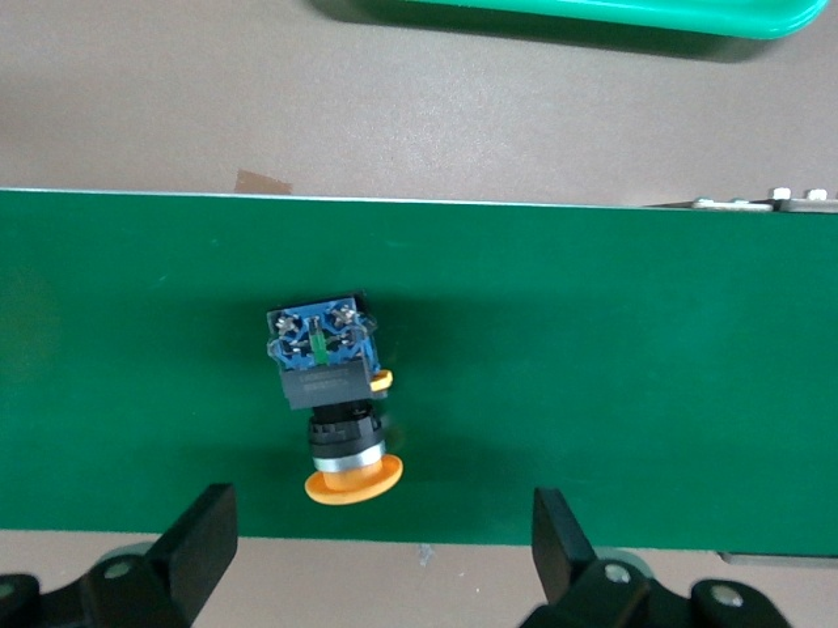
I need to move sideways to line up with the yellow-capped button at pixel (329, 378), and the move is 2 cm left.
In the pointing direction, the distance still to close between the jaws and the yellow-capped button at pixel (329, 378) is 2 cm.
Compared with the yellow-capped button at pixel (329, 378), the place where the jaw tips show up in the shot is lower.
